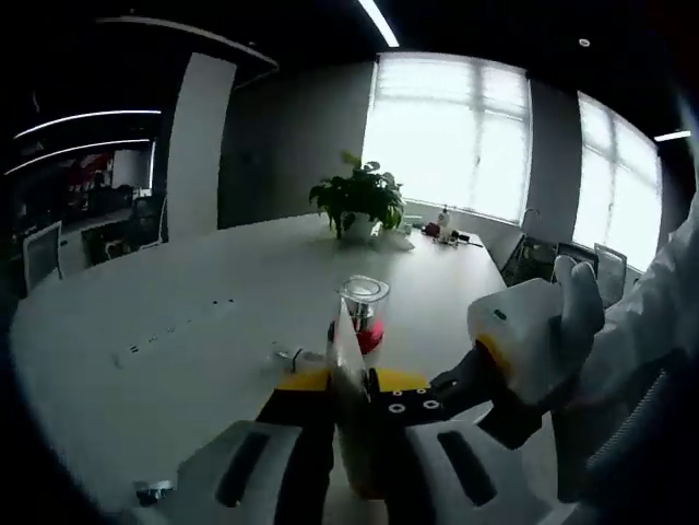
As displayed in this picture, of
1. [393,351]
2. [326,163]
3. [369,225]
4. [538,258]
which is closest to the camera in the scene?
[393,351]

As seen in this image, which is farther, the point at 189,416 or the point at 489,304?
the point at 189,416

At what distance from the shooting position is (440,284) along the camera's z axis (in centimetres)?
60.7

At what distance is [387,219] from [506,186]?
68.64 inches

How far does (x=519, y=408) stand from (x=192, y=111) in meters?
3.025

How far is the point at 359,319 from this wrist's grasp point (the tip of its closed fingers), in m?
0.044

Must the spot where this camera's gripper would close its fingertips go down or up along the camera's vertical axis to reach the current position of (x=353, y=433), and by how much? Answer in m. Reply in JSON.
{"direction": "down", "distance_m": 0.035}

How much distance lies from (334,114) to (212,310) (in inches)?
102.95

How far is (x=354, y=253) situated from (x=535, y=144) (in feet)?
7.278

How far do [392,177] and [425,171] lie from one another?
4.493 ft

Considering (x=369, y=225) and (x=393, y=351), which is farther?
(x=369, y=225)

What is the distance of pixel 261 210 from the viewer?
2.953m

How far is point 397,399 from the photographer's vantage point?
80mm

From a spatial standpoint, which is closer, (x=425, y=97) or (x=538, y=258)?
(x=538, y=258)

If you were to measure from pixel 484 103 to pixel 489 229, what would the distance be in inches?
52.58

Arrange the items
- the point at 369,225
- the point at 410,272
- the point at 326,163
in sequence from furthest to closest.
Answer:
the point at 326,163 > the point at 369,225 > the point at 410,272

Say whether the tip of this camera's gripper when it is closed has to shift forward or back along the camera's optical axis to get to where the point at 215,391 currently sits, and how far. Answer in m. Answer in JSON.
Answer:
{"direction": "forward", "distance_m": 0.088}

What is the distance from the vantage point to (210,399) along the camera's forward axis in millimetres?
197

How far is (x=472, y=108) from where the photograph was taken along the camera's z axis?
1738 millimetres

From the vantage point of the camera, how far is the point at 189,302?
37.6cm

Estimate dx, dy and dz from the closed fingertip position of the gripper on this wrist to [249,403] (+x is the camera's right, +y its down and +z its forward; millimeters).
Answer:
(-119, 112, 87)

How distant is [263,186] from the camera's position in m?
2.837

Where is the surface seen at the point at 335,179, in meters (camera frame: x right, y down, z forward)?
(-0.072, -0.315, 0.841)

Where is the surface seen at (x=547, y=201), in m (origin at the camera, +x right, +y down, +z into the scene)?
(1.894, -0.593, 1.609)

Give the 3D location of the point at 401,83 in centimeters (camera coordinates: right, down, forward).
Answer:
(51.7, -197.2, 194.7)

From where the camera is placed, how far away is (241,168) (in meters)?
2.884

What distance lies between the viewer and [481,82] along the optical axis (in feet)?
5.190
